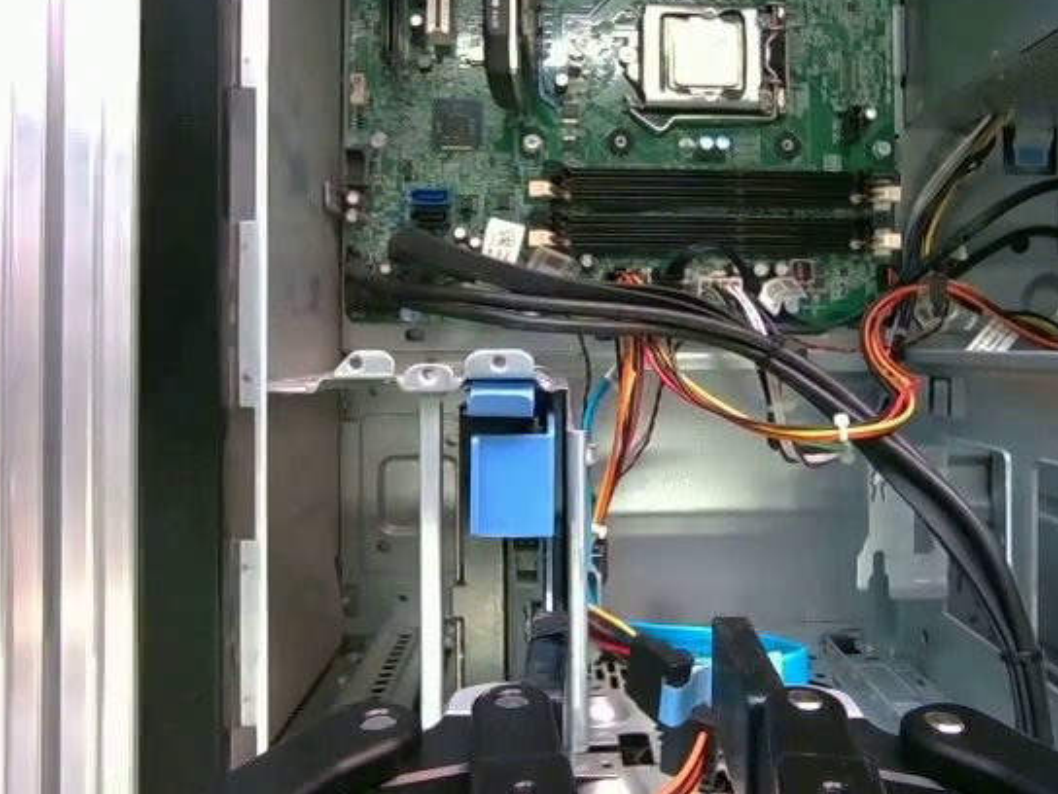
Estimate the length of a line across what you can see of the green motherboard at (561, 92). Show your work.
Real span ≈ 24.3 cm
Endpoints: (349, 92), (893, 92)
Span in the image = 893 - 349 = 544 px
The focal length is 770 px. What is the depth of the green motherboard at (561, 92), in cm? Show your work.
Distance from the camera = focal length * real span / span in the image = 770 * 24.3 / 544 = 34.4 cm
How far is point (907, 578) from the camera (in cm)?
30.3
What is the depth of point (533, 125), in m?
0.34
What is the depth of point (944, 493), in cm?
24.9
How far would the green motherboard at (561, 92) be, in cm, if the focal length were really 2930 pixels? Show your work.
Distance from the camera = focal length * real span / span in the image = 2930 * 24.3 / 544 = 130.9 cm
